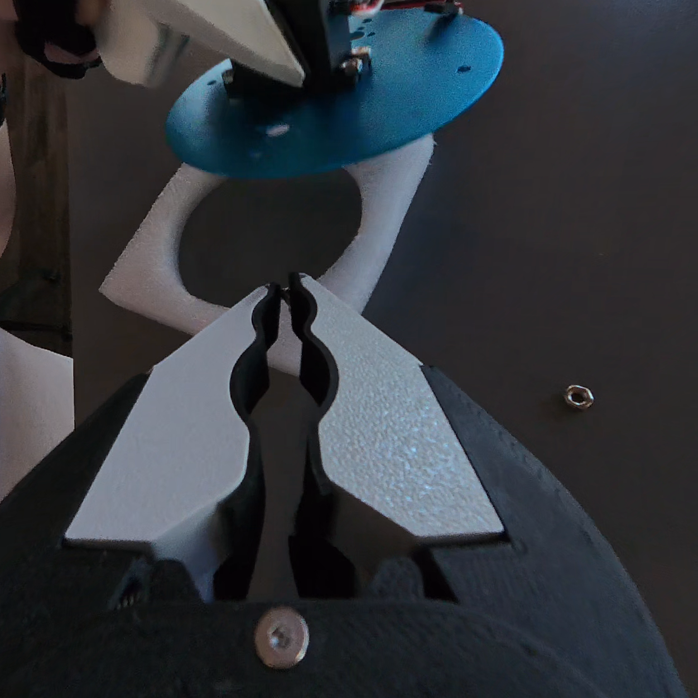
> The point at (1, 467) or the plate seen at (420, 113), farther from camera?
The point at (1, 467)
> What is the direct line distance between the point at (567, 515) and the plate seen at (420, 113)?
11.1 cm
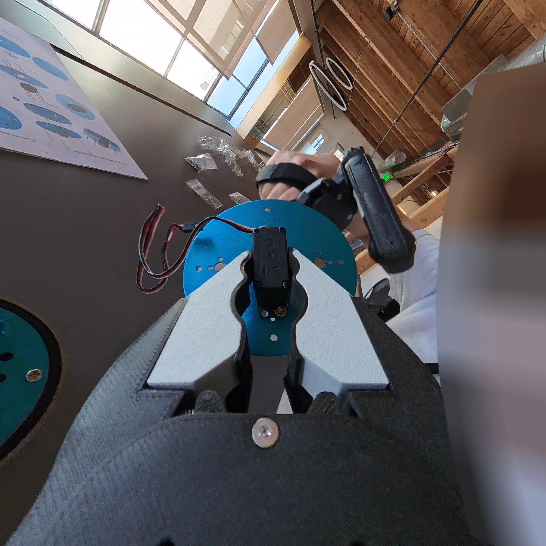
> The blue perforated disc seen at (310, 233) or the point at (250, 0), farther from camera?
The point at (250, 0)
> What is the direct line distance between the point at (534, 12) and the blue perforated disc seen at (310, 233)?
327.3 cm
